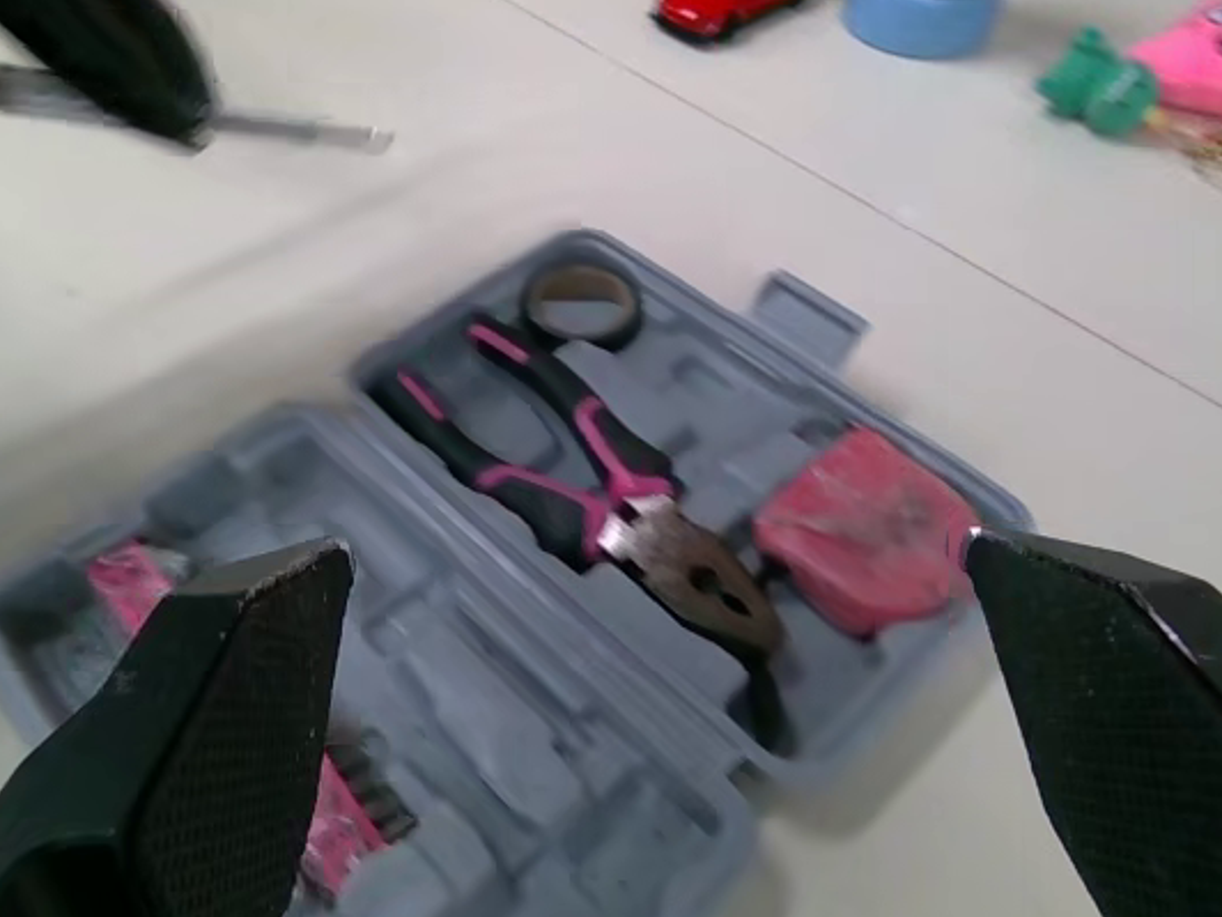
To centre the tape measure in a zoomed-in view, which direction should the view window pan, left or right? Format: JSON
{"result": "right"}
Someone faces the lens and wants the tape roll. Starting from the tape measure, which way should they reach, their left or right? Format: JSON
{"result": "right"}
